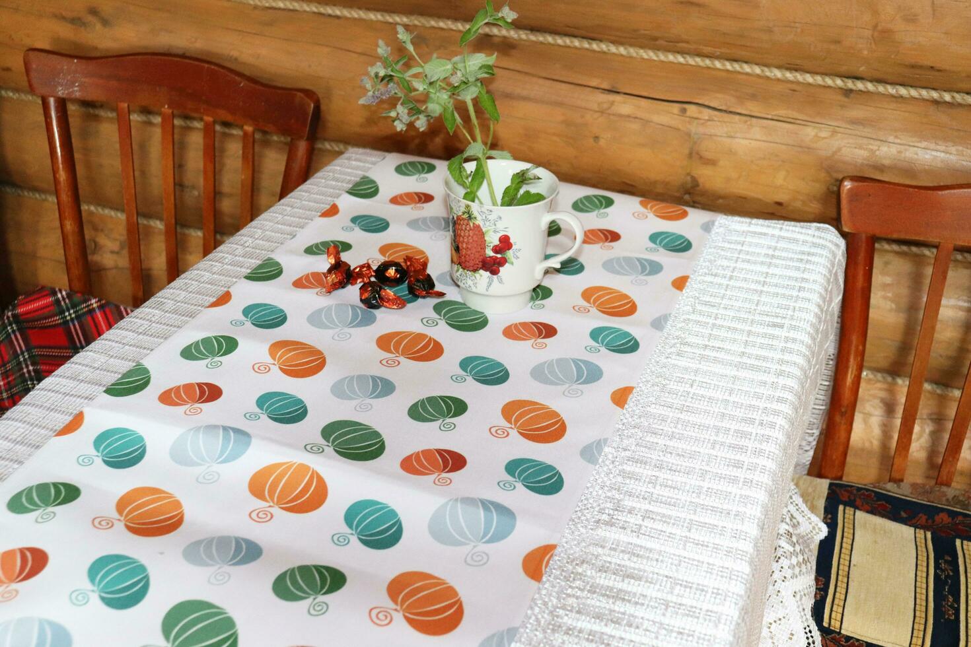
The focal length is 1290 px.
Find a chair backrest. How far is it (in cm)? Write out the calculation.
Pixel: (169, 99)
Opposite edges: (49, 148), (318, 119)
Span in the image = sqrt((318 - 49)**2 + (148 - 119)**2) = 271 px
Actual span ~ 28.7 cm
Depth = focal length * actual span / span in the image = 1290 * 28.7 / 271 = 136.6 cm
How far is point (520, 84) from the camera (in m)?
1.373
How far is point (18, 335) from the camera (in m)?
1.361
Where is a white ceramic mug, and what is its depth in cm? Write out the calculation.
Pixel: (503, 241)
Opposite edges: (487, 312), (522, 163)
Span in the image = sqrt((522 - 487)**2 + (312 - 163)**2) = 153 px
Actual span ~ 12.3 cm
Depth = focal length * actual span / span in the image = 1290 * 12.3 / 153 = 103.7 cm
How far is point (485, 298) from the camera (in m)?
1.053
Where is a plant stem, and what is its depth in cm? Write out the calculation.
Pixel: (483, 154)
Opposite edges: (468, 99), (495, 206)
Span in the image = sqrt((495 - 468)**2 + (206 - 99)**2) = 110 px
Actual span ~ 8.7 cm
Depth = focal length * actual span / span in the image = 1290 * 8.7 / 110 = 102.0 cm
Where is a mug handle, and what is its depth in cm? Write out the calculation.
Pixel: (569, 251)
Opposite edges: (540, 279), (569, 212)
Span in the image = sqrt((569 - 540)**2 + (279 - 212)**2) = 73 px
Actual span ~ 5.9 cm
Depth = focal length * actual span / span in the image = 1290 * 5.9 / 73 = 104.3 cm
